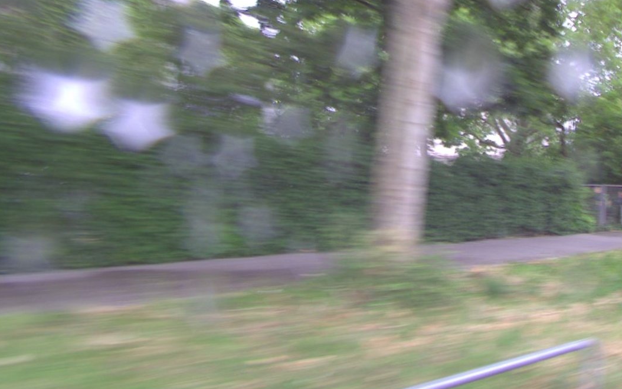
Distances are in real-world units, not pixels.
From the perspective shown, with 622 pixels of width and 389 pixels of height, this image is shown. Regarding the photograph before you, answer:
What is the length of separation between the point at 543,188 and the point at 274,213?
7.59 metres

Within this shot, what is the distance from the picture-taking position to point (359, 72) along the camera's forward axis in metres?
11.5

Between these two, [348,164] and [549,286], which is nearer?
[549,286]

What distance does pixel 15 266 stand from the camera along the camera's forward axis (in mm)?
7878

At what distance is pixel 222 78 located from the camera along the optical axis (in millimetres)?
8966

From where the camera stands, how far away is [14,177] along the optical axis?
7.98 metres

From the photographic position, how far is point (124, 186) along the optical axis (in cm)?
869

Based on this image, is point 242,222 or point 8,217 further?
point 242,222

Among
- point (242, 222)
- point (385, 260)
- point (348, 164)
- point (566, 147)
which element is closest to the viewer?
point (385, 260)

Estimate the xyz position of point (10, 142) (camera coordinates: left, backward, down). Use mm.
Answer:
(3650, -7846, -615)

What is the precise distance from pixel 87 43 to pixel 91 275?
16.6 ft

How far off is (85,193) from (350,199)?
14.4ft

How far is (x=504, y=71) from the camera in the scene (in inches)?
418

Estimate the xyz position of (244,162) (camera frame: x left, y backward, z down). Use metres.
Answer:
(1.01, -9.41, -0.49)

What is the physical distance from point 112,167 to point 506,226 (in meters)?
8.59

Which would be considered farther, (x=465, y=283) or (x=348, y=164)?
(x=348, y=164)

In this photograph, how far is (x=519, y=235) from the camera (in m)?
13.3

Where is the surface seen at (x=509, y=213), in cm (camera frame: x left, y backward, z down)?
(-464, -1319, 44)

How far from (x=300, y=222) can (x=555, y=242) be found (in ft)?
18.7

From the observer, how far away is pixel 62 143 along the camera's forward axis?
830cm

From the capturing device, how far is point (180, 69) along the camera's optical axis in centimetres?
972

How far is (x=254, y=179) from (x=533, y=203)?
24.5ft

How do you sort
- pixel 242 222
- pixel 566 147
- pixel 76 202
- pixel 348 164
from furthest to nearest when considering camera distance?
1. pixel 566 147
2. pixel 348 164
3. pixel 242 222
4. pixel 76 202
